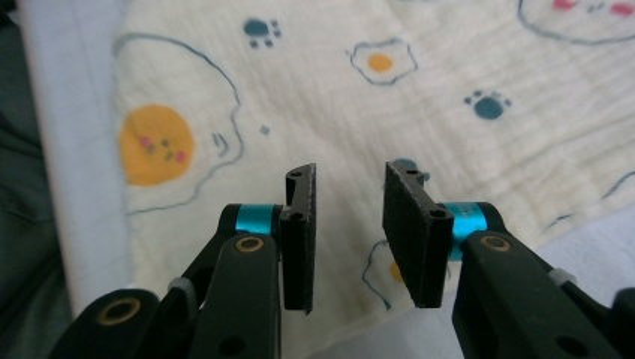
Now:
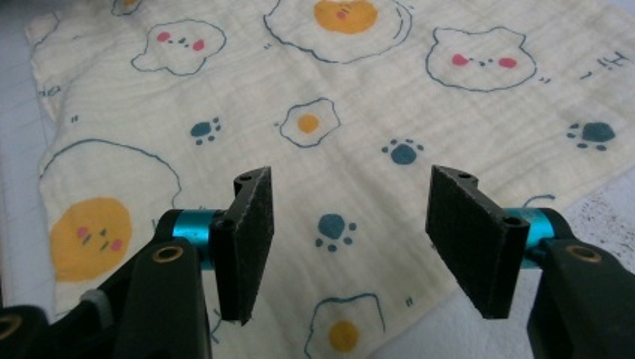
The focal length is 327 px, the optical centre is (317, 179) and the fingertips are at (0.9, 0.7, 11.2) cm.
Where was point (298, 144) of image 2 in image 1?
[370, 79]
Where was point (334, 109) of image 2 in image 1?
[410, 52]
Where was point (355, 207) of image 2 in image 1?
[432, 155]
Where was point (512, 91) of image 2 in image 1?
[624, 46]
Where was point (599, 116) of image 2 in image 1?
out of view
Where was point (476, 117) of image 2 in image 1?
[576, 74]
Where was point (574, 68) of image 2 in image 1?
out of view
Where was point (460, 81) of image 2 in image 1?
[561, 29]
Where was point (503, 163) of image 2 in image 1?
[602, 130]
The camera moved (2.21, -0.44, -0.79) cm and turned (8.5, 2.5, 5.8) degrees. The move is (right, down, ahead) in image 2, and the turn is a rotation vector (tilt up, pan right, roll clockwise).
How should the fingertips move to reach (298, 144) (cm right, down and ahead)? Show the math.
In image 1: (370, 79)
Lens distortion: small
Corrected for the turn = (370, 79) rotated by (-8.5, -2.5, -5.8) degrees = (346, 127)
Shift in x = 346 − 298 = 48 px
Pixels from centre = 346 − 317 = 29 px
Depth = (focal length × move right − pixels from centre × move ahead) ÷ shift = (327 × 2.21 − 29 × (-0.79)) ÷ 48 = (722.67 − (-22.91)) ÷ 48 = 745.58 ÷ 48 = 15.5 cm
Right of the camera = (x − centre x) × depth ÷ focal length = (298 − 317) × 15.5 ÷ 327 = -0.9 cm
Down from the camera = (y − centre y) × depth ÷ focal length = (144 − 179) × 15.5 ÷ 327 = -1.7 cm
From the fingertips = (right, down, depth) − fingertips = (-0.9, -1.7, 15.5) − (0.9, 0.7, 11.2) = (-1.8, -2.4, 4.3) cm
Between the fingers? no
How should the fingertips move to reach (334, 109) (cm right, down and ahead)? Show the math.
In image 1: (410, 52)
Lens distortion: small
Corrected for the turn = (410, 52) rotated by (-8.5, -2.5, -5.8) degrees = (381, 99)
Shift in x = 381 − 334 = 47 px
Pixels from centre = 381 − 317 = 64 px
Depth = (focal length × move right − pixels from centre × move ahead) ÷ shift = (327 × 2.21 − 64 × (-0.79)) ÷ 47 = (722.67 − (-50.56)) ÷ 47 = 773.23 ÷ 47 = 16.5 cm
Right of the camera = (x − centre x) × depth ÷ focal length = (334 − 317) × 16.5 ÷ 327 = 0.9 cm
Down from the camera = (y − centre y) × depth ÷ focal length = (109 − 179) × 16.5 ÷ 327 = -3.5 cm
From the fingertips = (right, down, depth) − fingertips = (0.9, -3.5, 16.5) − (0.9, 0.7, 11.2) = (0.0, -4.2, 5.3) cm
Between the fingers? no
